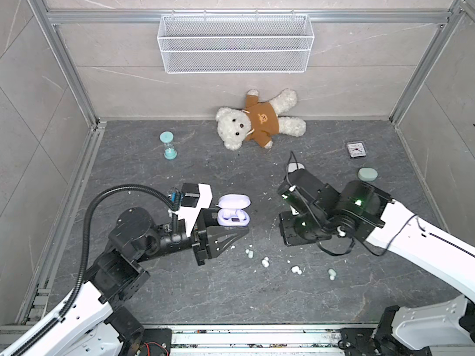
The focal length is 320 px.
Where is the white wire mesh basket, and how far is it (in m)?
(185, 48), 1.021 m
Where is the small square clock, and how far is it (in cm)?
(356, 149), 111.5 cm
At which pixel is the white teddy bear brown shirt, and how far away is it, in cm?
(259, 121), 112.8 cm
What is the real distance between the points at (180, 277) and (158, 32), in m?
0.668
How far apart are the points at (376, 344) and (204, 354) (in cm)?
39.8
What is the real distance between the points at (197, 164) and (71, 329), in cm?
68.1
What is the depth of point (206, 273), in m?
0.863
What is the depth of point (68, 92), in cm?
110.2
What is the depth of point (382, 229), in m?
0.453
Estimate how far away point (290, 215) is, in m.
0.635
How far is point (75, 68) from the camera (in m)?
1.089
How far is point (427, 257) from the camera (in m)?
0.442
